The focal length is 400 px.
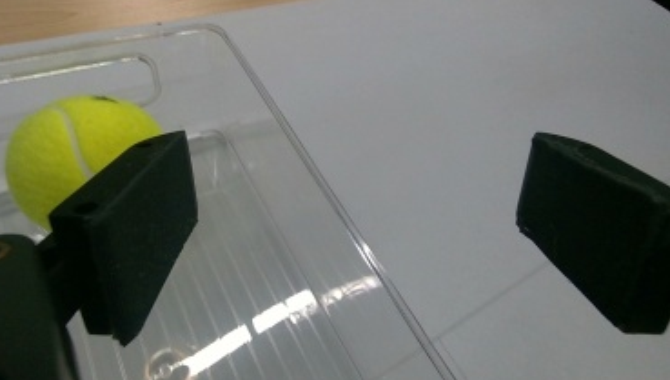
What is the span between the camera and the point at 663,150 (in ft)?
1.112

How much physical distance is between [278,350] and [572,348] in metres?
0.159

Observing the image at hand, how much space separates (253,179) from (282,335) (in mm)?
94

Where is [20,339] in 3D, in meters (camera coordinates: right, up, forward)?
(-0.039, -0.018, 0.048)

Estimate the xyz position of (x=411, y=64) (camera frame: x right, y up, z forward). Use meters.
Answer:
(0.065, 0.107, 0.337)

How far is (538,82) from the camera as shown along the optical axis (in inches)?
14.15

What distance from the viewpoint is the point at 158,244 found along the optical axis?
0.083m

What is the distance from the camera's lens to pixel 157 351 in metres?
0.173

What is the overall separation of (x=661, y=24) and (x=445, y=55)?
35.6cm

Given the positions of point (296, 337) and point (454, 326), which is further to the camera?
point (454, 326)

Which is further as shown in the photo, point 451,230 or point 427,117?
point 427,117

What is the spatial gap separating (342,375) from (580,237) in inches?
5.20

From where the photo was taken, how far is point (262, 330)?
0.185m

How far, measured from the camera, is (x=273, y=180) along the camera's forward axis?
237mm

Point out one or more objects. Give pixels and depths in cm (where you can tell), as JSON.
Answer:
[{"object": "yellow-green tennis ball", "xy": [69, 155], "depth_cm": 15.4}, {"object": "clear ribbed tray", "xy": [311, 233]}]

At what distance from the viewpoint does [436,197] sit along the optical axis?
0.839 feet

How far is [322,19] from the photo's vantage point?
354 millimetres

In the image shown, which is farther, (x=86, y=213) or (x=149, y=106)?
(x=149, y=106)
